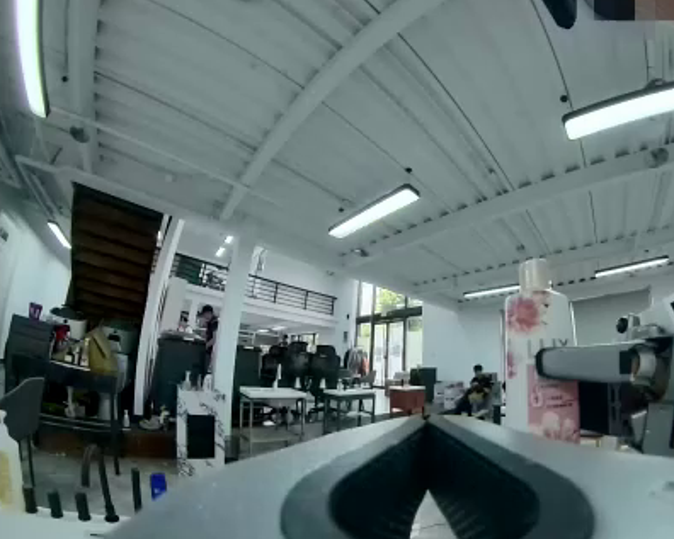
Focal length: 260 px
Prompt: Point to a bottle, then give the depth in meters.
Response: (523, 325), 0.2 m

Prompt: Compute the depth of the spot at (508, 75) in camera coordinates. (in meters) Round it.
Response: approximately 1.2 m

